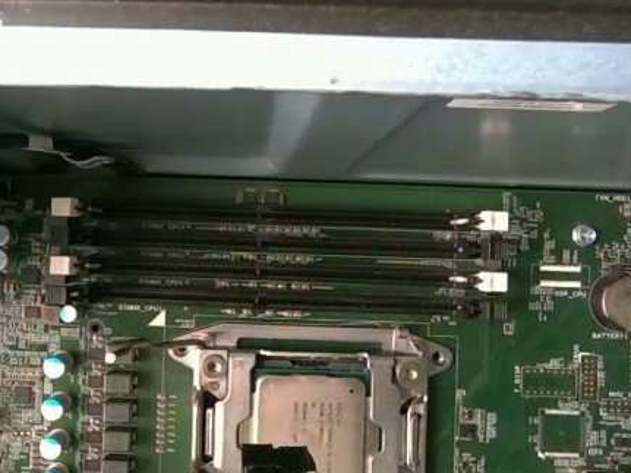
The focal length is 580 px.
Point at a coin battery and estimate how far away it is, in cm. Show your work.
Position in the image: (625, 299)
Endpoints: (625, 267), (625, 331)
Size in pixels = 331 − 267 = 64 px
Actual size ≈ 2.3 cm
Distance from the camera = focal length × actual size ÷ size in pixels = 580 × 2.3 ÷ 64 = 20.8 cm
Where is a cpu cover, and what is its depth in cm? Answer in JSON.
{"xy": [204, 412], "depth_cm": 20.7}
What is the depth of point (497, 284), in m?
0.193
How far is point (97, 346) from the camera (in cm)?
21.3
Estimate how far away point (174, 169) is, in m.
0.214
